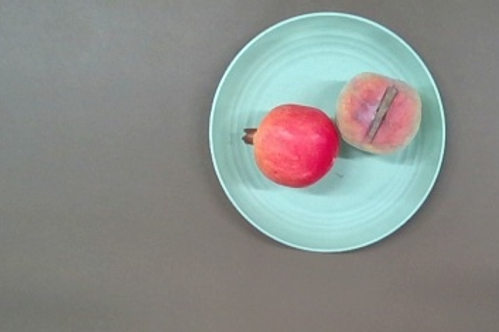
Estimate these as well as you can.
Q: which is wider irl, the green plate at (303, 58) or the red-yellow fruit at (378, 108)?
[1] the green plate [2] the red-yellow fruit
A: [1]
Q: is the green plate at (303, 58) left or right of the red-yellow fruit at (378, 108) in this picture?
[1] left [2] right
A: [1]
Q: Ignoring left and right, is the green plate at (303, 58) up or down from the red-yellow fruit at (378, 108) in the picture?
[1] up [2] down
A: [1]
